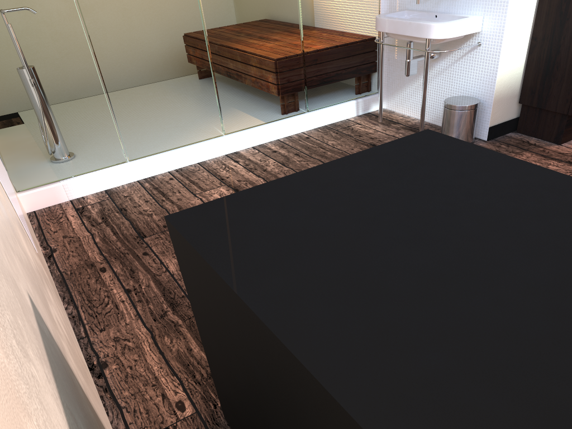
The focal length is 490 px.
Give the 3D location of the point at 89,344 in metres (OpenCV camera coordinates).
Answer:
(-0.77, 0.43, 1.93)

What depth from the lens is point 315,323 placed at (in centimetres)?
77

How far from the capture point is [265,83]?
134 inches

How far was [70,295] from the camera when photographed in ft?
7.24

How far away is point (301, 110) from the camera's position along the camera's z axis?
3.67m

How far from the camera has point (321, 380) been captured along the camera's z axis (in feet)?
2.21

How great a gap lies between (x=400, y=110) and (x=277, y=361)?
343cm

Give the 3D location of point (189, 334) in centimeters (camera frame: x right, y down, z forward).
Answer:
(-38, 39, 193)

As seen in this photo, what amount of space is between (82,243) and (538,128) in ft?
9.44

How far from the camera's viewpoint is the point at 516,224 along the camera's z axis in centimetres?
95

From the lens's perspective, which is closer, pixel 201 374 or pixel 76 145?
pixel 201 374

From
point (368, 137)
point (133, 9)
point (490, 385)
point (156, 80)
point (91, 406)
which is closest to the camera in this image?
point (490, 385)

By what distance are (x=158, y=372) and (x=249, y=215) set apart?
0.97 m

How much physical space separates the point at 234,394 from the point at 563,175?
0.93 meters

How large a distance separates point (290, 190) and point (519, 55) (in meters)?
2.60

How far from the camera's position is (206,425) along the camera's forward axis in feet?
5.19

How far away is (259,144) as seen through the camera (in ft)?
11.7

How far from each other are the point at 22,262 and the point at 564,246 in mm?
1179

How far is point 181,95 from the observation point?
313cm

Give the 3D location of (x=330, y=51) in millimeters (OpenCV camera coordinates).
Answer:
(320, -1318, 3571)

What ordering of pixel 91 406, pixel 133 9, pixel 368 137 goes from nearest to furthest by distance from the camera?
pixel 91 406 → pixel 133 9 → pixel 368 137

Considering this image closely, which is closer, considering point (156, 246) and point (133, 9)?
point (156, 246)
